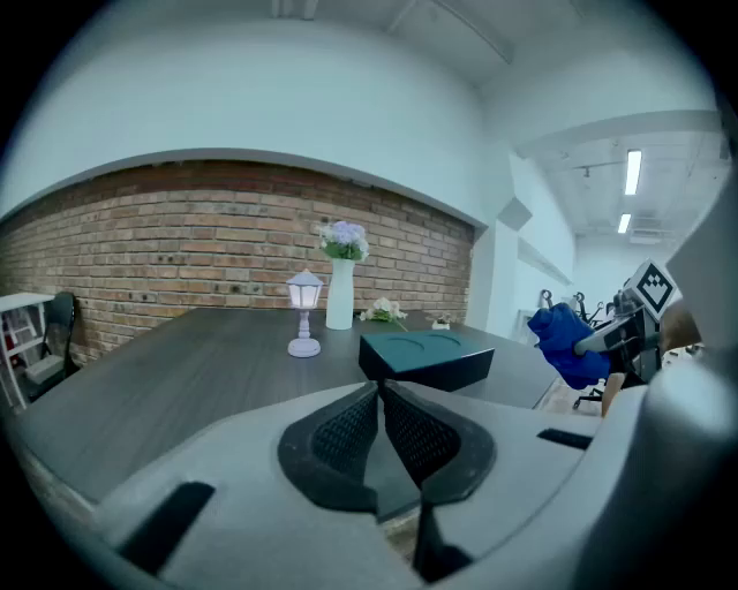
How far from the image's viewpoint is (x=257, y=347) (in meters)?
0.36

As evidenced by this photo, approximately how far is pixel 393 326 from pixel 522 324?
217.9cm

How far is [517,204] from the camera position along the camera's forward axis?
37.75 inches

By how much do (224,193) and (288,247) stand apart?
1.333ft

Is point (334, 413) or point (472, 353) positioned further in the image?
point (472, 353)

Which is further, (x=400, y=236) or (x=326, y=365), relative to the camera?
(x=400, y=236)

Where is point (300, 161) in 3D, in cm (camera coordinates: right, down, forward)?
(-32.0, -58.7, 61.7)

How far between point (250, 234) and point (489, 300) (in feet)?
4.91

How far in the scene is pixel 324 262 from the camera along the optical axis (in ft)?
2.67

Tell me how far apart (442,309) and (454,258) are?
378mm

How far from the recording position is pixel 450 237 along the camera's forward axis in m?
1.14

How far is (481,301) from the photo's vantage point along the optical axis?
1.19m

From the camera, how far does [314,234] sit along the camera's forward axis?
774 mm

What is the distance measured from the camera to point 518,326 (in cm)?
180.9

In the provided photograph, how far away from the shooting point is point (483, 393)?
0.26 metres

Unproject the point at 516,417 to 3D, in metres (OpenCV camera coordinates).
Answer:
(0.057, 0.049, 0.050)

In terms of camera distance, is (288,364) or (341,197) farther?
(341,197)

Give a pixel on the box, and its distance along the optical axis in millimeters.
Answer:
(426,357), 261 millimeters
